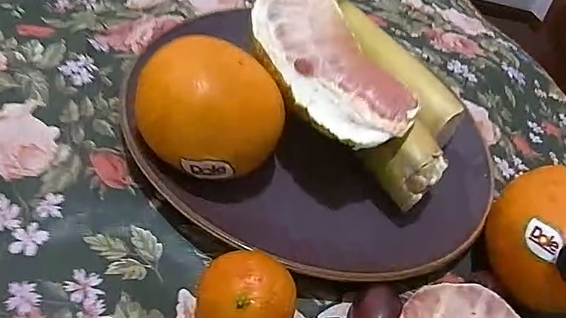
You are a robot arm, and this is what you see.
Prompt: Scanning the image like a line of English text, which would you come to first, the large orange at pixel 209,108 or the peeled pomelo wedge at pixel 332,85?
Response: the large orange

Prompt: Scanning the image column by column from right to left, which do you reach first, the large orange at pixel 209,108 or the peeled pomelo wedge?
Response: the peeled pomelo wedge

